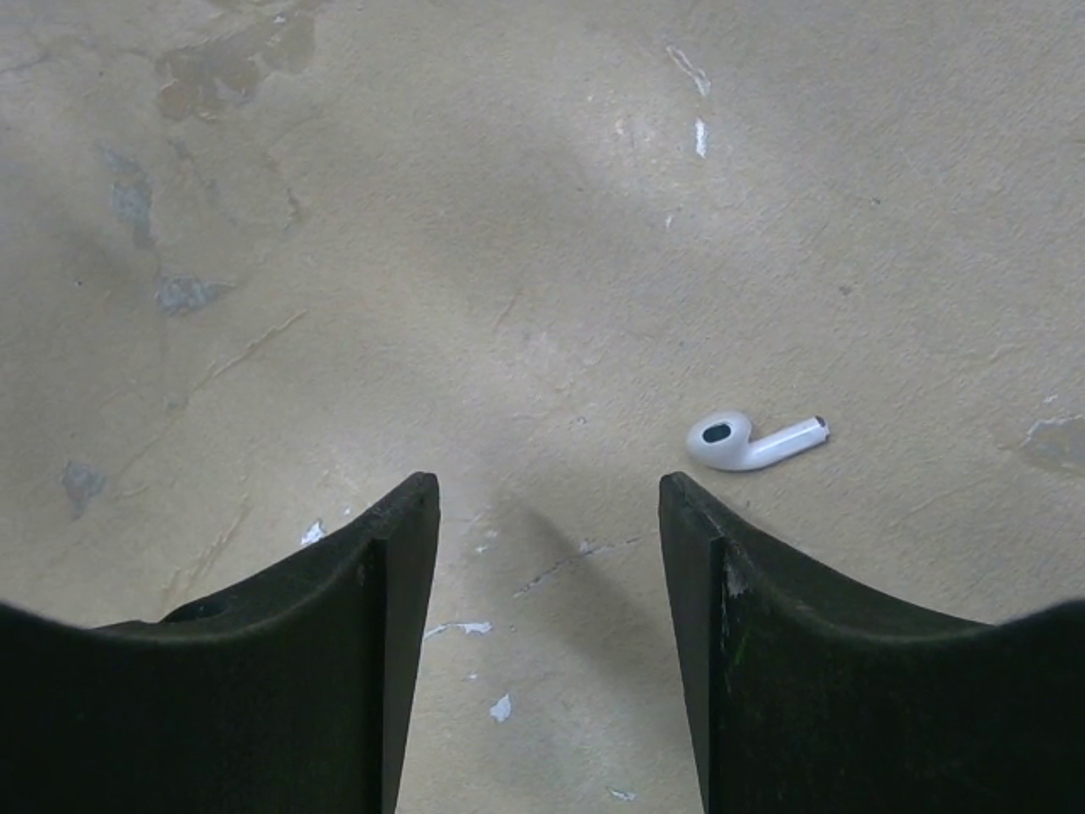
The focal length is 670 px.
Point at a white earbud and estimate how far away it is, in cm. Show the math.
Pixel: (717, 440)
Edges: (687, 441), (823, 441)
Apparent size = 823 - 687 = 136 px
True size ~ 3.2 cm
Distance from the camera = focal length * true size / apparent size = 670 * 3.2 / 136 = 15.8 cm
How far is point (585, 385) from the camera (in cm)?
17.4
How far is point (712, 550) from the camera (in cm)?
10.0
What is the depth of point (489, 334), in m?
0.181
